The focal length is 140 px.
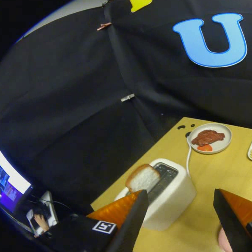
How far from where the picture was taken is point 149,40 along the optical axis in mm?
641

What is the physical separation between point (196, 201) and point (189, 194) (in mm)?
65

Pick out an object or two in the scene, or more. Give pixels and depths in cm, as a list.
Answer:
- boxy white toaster [169,196]: 26.3 cm

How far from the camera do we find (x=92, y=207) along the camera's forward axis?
0.555m

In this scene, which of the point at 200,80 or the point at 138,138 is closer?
the point at 200,80

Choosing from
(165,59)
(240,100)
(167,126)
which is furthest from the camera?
(167,126)

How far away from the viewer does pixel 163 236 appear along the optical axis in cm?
28.4

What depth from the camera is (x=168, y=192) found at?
0.269 metres

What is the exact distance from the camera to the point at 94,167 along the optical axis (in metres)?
0.898

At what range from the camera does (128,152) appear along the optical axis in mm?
1022

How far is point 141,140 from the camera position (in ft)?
3.543

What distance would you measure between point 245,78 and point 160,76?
0.490 m

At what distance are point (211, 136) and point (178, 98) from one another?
1.188ft

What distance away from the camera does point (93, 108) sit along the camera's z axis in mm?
869

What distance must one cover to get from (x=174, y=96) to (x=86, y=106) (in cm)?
54.6

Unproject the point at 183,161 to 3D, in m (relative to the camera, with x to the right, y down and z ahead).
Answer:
(0.234, 0.170, 0.521)

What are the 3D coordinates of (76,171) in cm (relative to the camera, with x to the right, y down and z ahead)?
(-34.9, 31.3, 83.3)

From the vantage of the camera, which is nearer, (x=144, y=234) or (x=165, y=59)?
(x=144, y=234)
